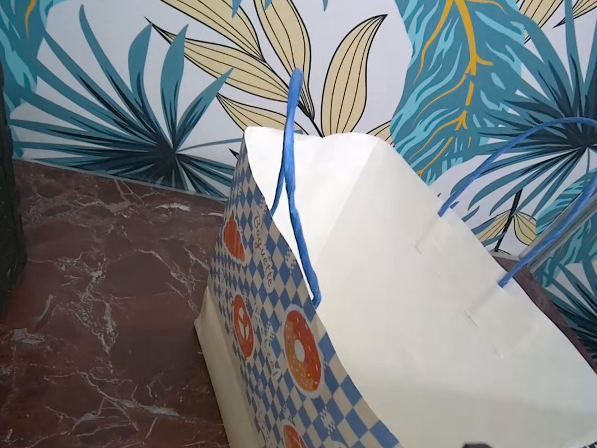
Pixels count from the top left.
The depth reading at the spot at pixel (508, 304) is 29.9 centimetres.
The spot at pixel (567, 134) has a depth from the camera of 78.2 centimetres.
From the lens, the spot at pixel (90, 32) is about 51.5 centimetres away.
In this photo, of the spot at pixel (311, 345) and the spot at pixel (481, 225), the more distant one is the spot at pixel (481, 225).
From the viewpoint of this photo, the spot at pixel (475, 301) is 32.3 centimetres away.
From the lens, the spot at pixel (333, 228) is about 45.9 centimetres away.
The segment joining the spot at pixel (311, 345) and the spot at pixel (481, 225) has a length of 80.6 centimetres.
